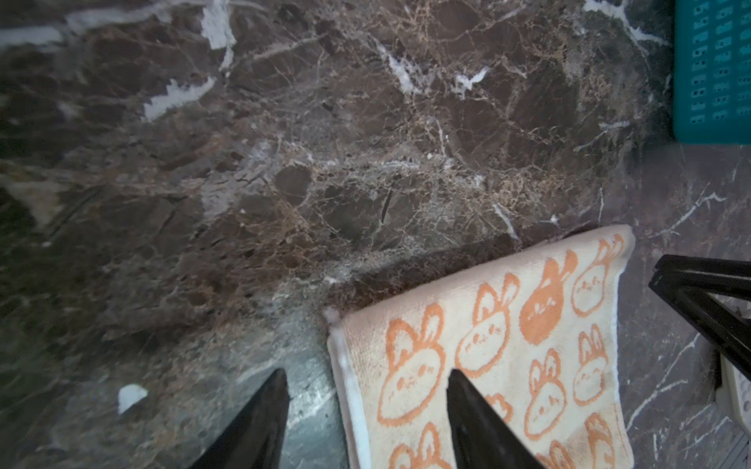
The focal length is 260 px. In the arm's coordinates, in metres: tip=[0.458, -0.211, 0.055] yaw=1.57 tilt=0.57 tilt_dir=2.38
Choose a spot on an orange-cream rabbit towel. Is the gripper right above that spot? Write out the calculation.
Orange-cream rabbit towel: pixel (514, 321)
Spot straight below the gripper: (338, 350)
Error right in the image ≈ 0.129 m
Error up in the image ≈ -0.011 m (measured parallel to the ground, though from here the point appears above the landing spot)
Image right, in the arm's axes = (cos(yaw), sin(yaw)) = (cos(1.57), sin(1.57)) = (0.001, 1.000)
Image up, in the arm's axes = (-sin(yaw), cos(yaw)) = (-1.000, 0.001)
Move = error right × image right + error up × image up = 0.129 × (0.001, 1.000) + (-0.011) × (-1.000, 0.001) = (0.011, 0.129) m
New position = tip + move = (0.458, -0.211) + (0.011, 0.129) = (0.469, -0.082) m
Distance to move = √(0.011² + 0.129²) = 0.129 m
Lined up (within 0.02 m)? 0.129 ≥ 0.02, so no
